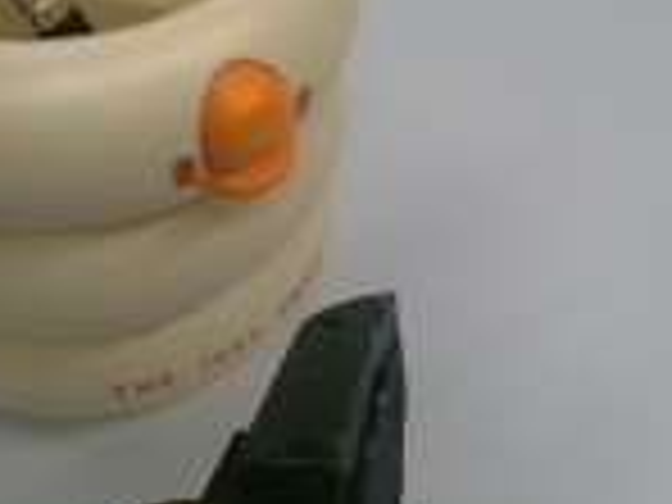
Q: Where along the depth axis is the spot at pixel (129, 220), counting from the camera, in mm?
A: 159 millimeters
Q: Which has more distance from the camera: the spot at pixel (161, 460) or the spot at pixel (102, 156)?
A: the spot at pixel (161, 460)
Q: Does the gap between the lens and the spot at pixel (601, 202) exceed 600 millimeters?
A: no
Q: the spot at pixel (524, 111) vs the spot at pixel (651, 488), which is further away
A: the spot at pixel (524, 111)
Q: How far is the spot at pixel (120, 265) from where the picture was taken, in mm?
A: 169 millimeters
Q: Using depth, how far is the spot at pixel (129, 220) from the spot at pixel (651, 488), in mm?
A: 135 millimeters
